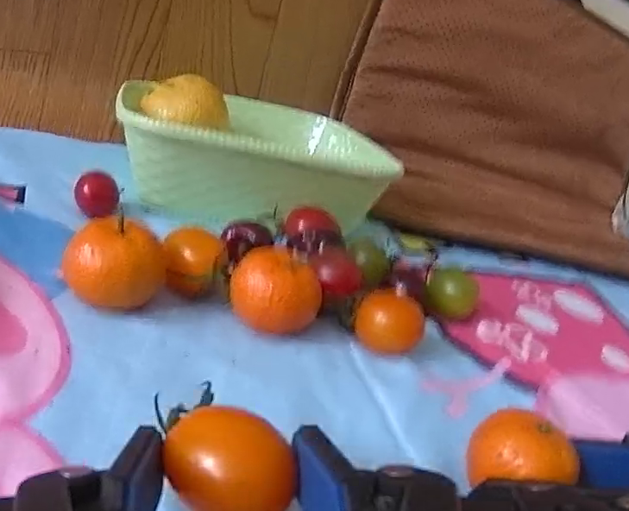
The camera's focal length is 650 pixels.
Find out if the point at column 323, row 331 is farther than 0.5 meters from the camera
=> No.
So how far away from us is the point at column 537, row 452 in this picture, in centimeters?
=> 17.9 centimeters.
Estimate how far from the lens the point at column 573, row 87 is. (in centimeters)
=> 60.6 centimeters.
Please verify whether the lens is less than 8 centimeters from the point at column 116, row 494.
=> No.
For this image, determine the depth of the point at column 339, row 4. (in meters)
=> 0.524 meters.
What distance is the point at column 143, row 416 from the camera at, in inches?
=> 8.0 inches.
